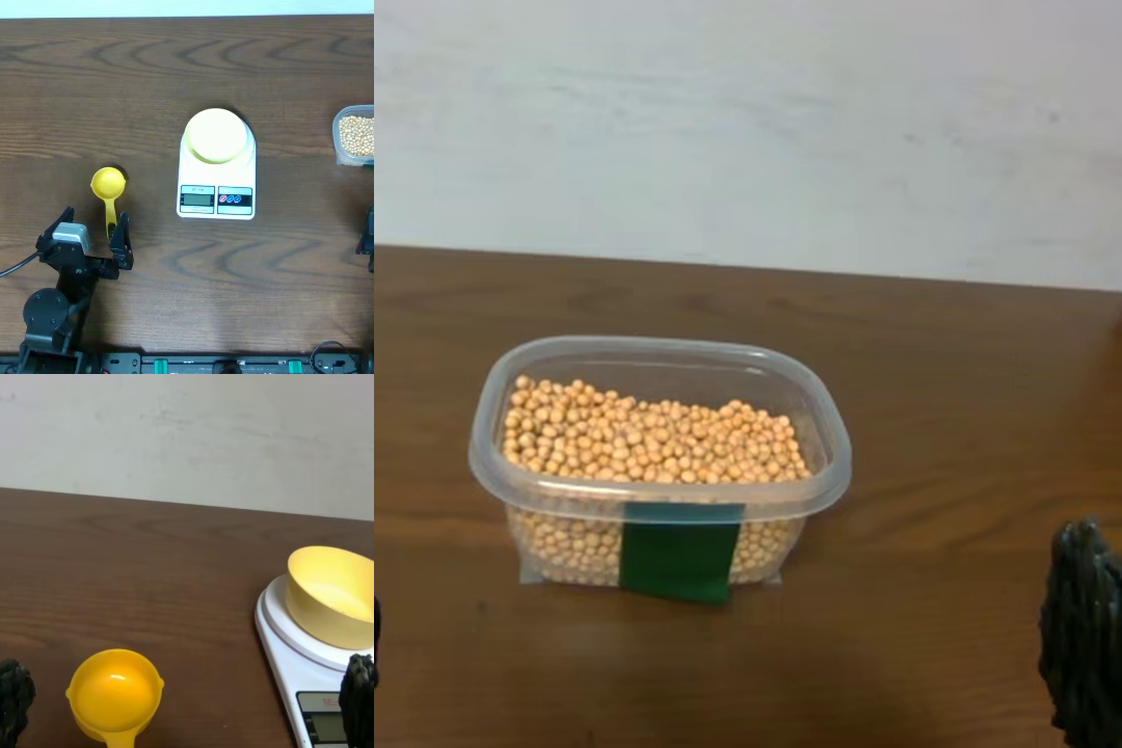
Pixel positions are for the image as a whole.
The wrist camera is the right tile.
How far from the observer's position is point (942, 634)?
308 mm

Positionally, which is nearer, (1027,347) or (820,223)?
(1027,347)

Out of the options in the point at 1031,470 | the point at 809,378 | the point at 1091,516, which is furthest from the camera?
the point at 1031,470

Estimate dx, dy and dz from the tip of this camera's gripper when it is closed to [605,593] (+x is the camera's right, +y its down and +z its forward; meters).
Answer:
(-0.056, 0.063, 0.200)

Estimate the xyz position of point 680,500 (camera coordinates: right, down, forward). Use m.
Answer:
(-0.026, 0.048, 0.255)

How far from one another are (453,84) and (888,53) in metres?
0.349

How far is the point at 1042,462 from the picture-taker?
437mm

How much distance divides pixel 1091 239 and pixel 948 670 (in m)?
0.536

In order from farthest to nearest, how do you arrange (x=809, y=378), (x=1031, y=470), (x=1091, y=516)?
(x=1031, y=470) > (x=1091, y=516) > (x=809, y=378)

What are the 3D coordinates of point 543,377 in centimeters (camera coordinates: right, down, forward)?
(-10.0, 0.2, 32.0)

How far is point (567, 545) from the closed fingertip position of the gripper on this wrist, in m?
0.190

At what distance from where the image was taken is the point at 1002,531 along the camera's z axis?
0.375m

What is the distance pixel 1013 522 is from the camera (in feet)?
1.252

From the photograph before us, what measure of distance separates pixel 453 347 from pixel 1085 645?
17.25 inches

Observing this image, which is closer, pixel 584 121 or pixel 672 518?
pixel 672 518

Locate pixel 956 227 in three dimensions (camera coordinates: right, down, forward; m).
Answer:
(0.196, -0.139, 0.655)

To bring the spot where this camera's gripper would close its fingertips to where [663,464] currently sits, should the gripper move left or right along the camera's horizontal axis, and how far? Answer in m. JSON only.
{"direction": "left", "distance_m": 0.029}

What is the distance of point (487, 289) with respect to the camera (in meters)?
0.523

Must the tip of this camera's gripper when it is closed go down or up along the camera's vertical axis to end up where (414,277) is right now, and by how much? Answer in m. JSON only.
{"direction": "up", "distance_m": 0.112}

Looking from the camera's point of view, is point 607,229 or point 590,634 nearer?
point 590,634

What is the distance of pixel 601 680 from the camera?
0.260 meters

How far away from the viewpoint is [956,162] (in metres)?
0.621

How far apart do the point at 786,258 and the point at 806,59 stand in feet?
0.566

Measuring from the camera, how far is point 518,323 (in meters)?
0.486

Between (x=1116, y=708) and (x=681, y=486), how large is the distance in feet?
0.639

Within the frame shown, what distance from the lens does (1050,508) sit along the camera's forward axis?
398mm

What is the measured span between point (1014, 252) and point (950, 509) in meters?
0.384
